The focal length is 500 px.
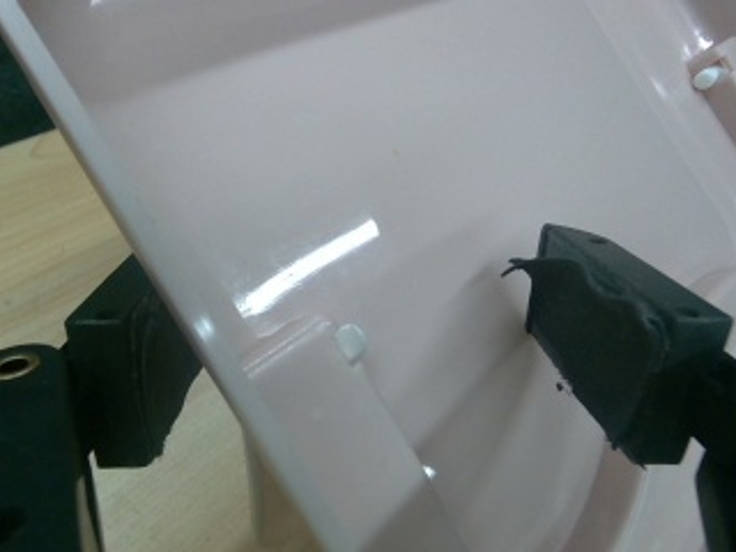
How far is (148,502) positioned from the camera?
0.182 metres

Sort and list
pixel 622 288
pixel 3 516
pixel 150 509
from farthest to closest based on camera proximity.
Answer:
1. pixel 150 509
2. pixel 622 288
3. pixel 3 516

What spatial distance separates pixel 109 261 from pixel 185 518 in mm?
128

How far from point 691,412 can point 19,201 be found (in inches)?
11.52

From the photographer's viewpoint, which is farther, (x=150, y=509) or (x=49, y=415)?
(x=150, y=509)

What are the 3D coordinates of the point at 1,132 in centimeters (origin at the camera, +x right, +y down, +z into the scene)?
(-88.7, -34.8, 113.5)

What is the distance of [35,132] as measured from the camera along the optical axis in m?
1.156

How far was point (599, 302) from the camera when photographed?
8.6 cm

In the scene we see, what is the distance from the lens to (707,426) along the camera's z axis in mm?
71

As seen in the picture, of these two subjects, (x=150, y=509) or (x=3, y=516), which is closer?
(x=3, y=516)

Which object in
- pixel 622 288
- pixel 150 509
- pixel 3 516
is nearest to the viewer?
pixel 3 516

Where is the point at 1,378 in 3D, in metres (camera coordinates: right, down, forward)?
(-0.051, 0.014, 0.066)

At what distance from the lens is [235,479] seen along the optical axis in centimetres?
19.5

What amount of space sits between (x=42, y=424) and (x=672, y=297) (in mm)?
90

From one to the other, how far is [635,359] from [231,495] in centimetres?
16.4

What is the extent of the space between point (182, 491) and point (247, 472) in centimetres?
2.5

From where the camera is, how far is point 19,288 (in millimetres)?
219

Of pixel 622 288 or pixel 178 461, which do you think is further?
pixel 178 461

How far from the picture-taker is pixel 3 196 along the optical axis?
0.807 feet

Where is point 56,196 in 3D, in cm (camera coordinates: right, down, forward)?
(-16.7, -4.2, 25.4)

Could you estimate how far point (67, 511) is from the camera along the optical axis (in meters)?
0.049

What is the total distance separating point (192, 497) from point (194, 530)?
0.012m

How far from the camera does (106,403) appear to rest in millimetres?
72
